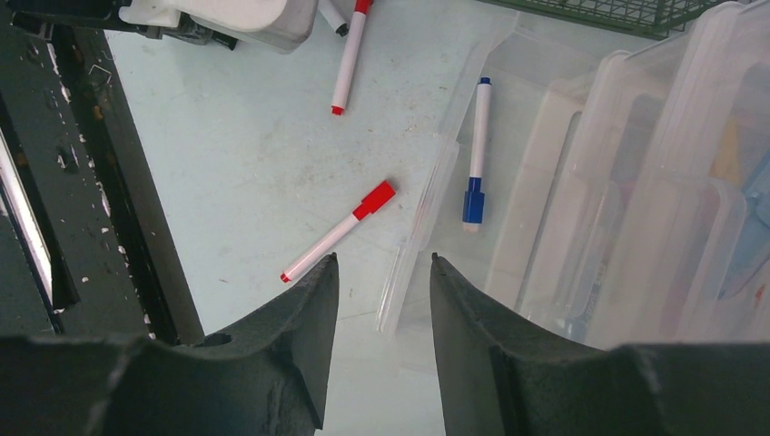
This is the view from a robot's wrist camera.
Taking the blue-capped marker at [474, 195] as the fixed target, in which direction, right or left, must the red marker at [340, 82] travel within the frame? right
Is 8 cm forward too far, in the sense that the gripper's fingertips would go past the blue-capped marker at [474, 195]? no
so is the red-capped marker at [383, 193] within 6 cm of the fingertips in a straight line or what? no
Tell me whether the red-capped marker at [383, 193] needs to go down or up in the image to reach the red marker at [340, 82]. up
